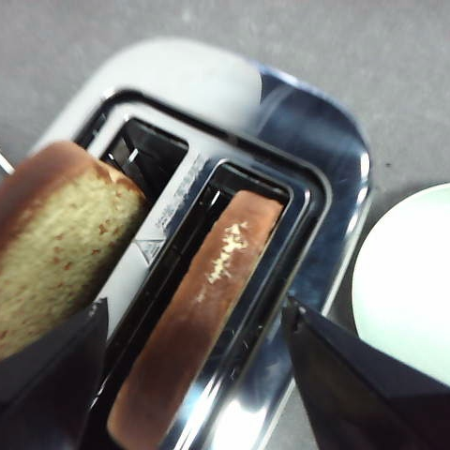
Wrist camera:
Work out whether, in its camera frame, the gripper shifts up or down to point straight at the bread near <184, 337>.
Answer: down
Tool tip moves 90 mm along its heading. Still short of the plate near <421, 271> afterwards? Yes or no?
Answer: yes
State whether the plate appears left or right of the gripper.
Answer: right
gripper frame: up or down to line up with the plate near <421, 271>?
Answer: down
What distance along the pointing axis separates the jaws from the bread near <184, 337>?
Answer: about 20 mm
